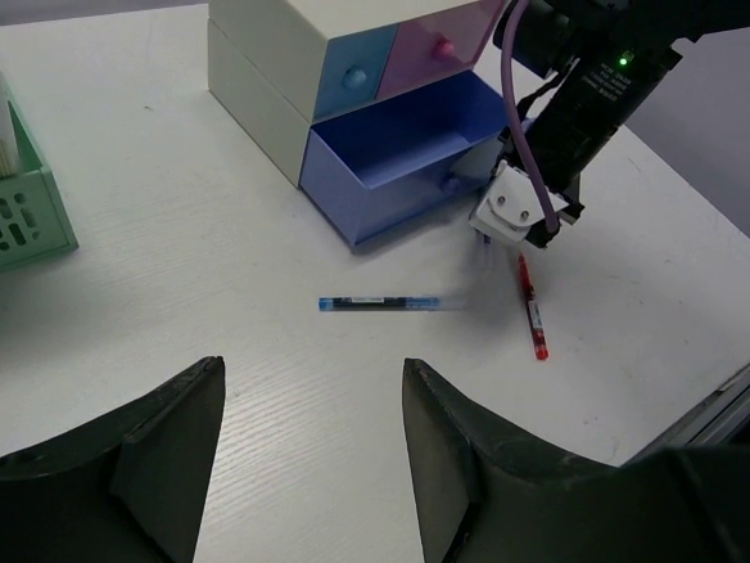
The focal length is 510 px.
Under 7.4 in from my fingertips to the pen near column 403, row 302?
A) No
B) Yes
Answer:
A)
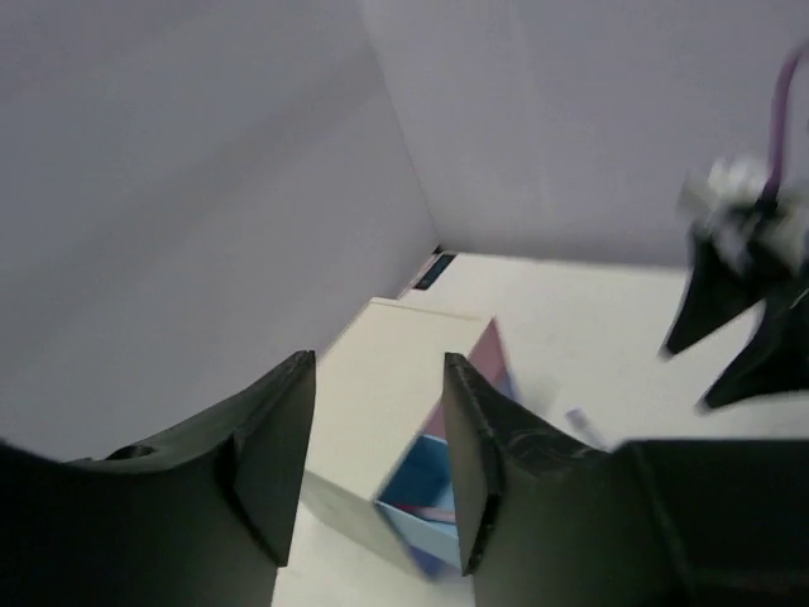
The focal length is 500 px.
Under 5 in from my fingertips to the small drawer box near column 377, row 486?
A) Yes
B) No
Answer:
B)
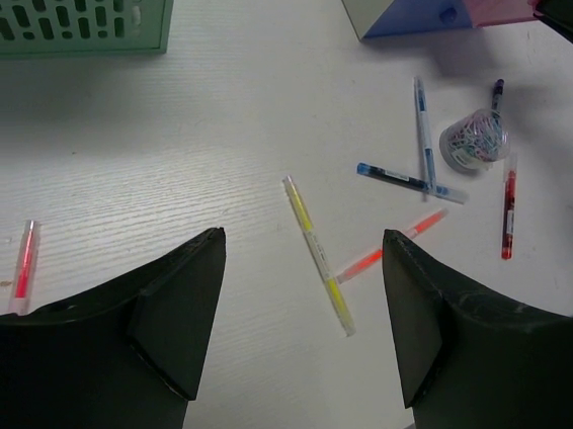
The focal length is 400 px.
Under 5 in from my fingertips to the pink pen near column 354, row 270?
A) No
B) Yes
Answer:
A)
